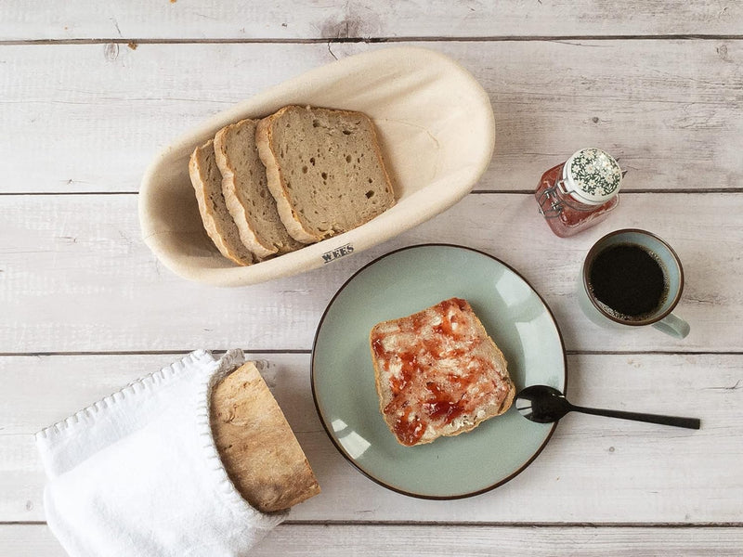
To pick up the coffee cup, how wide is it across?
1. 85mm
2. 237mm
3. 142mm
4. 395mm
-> 1
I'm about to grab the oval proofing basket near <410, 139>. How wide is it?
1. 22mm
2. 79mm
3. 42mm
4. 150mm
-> 4
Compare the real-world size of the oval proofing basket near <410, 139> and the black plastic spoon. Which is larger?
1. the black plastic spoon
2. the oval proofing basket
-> 2
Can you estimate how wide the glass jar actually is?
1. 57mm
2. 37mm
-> 1
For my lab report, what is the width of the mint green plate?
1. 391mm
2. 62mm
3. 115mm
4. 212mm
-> 4
